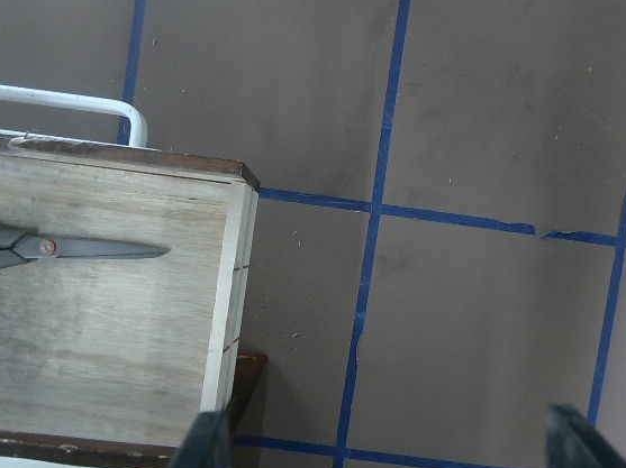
The handle at (x=8, y=93) sideways from the fingers: how far (cm)? No need to be exact.
left by 24 cm
To get the tool pointing straight at the scissors at (x=8, y=247), which way do I go and by how much (cm)? No need to be exact.
left by 25 cm and up by 3 cm
How far forward along the approach axis does the scissors at (x=8, y=247) sit relative to the gripper's fingertips (cm)? No need to be exact.
21 cm
How far should the end effector advance along its axis to be level with the handle at (x=8, y=93) (cm)? No need to be exact.
20 cm
